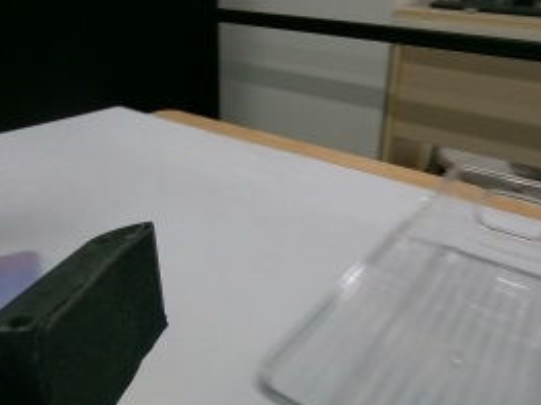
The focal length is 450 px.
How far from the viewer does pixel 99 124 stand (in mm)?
651

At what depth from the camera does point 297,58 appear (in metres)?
1.690

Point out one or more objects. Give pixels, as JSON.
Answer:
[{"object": "clear plastic tray", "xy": [445, 336]}]

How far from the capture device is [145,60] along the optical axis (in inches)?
65.61

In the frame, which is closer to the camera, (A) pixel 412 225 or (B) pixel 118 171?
(A) pixel 412 225

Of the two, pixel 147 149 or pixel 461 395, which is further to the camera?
pixel 147 149

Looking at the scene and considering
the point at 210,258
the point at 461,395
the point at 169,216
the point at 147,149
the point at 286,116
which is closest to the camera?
the point at 461,395

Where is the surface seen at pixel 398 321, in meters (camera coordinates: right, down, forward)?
(0.083, 0.077, 0.279)

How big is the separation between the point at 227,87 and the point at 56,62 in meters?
0.669

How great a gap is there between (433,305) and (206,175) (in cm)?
28.8

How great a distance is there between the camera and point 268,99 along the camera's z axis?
1.841 meters

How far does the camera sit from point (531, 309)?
0.937 feet

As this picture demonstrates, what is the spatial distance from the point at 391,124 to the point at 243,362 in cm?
145.0

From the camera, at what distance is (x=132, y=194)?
0.451 meters

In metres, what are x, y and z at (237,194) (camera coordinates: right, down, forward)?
(-0.031, -0.008, 0.454)

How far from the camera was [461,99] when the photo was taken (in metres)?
1.395

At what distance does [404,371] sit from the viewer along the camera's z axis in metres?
0.242

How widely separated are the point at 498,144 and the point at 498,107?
120 mm
